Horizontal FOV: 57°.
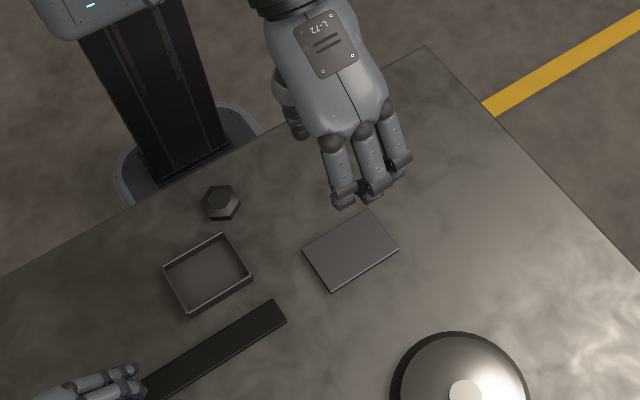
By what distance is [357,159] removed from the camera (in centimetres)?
43.6

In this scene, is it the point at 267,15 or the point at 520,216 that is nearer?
the point at 267,15

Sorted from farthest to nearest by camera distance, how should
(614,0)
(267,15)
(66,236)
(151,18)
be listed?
(614,0) → (66,236) → (151,18) → (267,15)

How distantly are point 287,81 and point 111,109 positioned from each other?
1.726 metres

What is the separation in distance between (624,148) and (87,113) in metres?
1.749

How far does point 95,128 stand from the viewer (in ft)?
6.409

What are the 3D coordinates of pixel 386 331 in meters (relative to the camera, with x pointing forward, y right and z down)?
(0.809, 0.091, 0.180)

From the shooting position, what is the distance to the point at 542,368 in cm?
78.2

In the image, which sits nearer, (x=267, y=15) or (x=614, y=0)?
(x=267, y=15)

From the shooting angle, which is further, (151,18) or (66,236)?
(66,236)

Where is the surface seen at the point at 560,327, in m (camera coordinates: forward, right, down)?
(0.805, 0.327, 0.174)

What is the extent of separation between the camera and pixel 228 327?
31.75 inches

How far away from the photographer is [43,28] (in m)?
2.153

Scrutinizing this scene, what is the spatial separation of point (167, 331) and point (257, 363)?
134mm

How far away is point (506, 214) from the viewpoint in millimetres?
882

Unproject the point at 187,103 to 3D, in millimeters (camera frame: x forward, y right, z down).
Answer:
(1389, -311, -226)

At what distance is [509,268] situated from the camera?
2.770 ft

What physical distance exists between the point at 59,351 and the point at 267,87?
1.351 m

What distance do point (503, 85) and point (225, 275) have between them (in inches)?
57.38

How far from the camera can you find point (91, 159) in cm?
190.1

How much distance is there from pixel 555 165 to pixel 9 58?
1.893m

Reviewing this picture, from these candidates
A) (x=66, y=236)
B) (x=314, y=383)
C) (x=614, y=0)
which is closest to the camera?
(x=314, y=383)

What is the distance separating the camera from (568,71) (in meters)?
1.999
